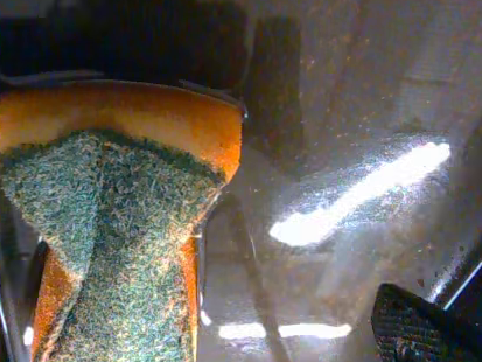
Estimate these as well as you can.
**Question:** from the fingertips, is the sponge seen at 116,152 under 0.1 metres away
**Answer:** yes

